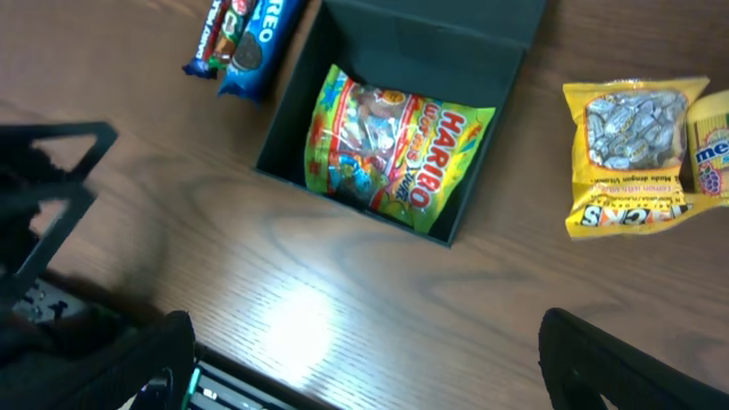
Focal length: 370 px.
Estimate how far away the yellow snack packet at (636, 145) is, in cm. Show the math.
Actual size ≈ 13.8 cm
Edge pixels: (635, 80), (639, 233)
Size in the image = √((639 - 635)² + (233 - 80)²) = 153 px
Distance = focal length × actual size / size in the image = 370 × 13.8 / 153 = 33.4 cm
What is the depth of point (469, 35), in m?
0.32
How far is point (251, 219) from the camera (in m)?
0.43
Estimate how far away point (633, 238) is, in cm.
34.5
